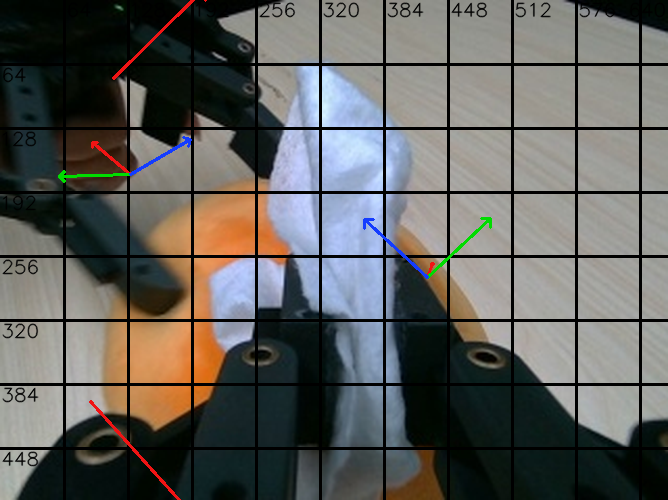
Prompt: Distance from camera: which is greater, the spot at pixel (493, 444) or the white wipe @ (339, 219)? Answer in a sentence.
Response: The white wipe @ (339, 219) is further away.

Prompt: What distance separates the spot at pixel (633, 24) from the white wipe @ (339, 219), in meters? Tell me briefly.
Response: Roughly 0.509 m in a straight line.

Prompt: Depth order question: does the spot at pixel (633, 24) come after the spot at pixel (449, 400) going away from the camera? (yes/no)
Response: Yes.

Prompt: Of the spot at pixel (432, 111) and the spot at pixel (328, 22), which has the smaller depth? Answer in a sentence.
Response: The spot at pixel (432, 111) is nearer.

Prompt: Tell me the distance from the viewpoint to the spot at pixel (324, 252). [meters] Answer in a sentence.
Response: The spot at pixel (324, 252) sits about 0.082 m away.

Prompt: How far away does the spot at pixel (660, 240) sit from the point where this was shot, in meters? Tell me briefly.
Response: 0.258 m, roughly.

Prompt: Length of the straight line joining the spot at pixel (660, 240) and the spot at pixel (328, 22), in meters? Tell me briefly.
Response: About 0.377 m.

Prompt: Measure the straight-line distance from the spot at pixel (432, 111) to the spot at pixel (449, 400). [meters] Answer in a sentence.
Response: I get 0.318 m.

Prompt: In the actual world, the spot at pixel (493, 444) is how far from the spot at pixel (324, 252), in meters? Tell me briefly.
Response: 0.041 m

